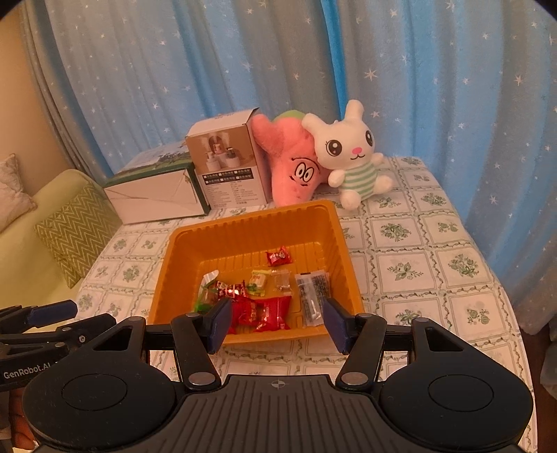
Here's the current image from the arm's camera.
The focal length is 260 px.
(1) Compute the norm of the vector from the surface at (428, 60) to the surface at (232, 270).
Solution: It comes to 65.4 cm.
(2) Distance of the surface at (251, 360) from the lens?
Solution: I'd say 31.1 cm.
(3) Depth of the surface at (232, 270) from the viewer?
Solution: About 42.5 cm from the camera.
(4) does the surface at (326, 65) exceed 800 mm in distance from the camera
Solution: no
